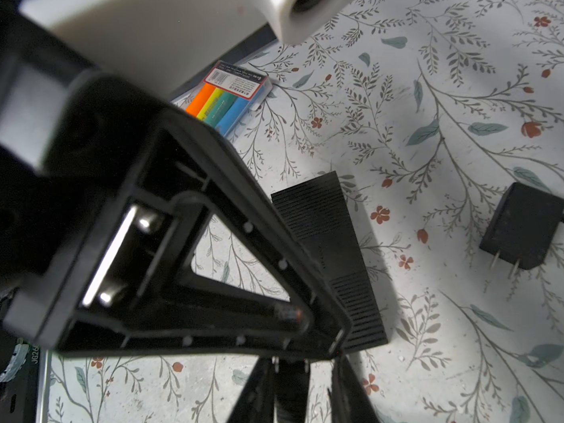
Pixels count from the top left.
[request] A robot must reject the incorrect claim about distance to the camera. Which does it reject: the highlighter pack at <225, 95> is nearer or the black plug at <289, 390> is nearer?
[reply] the highlighter pack is nearer
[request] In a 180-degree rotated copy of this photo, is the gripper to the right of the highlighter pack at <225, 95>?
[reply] no
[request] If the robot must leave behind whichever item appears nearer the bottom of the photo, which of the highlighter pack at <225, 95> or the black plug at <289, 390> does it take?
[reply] the highlighter pack
